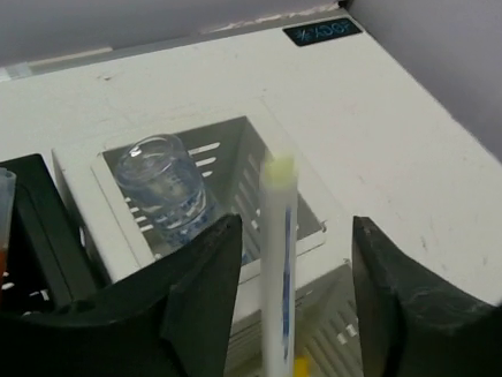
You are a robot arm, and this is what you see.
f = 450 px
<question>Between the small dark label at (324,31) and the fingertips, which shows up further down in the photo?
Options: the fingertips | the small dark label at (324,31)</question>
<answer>the fingertips</answer>
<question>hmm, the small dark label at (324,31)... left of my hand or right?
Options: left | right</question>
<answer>right</answer>
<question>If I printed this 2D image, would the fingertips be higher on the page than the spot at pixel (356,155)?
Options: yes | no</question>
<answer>no</answer>
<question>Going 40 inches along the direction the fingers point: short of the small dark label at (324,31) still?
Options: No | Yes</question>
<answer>No</answer>
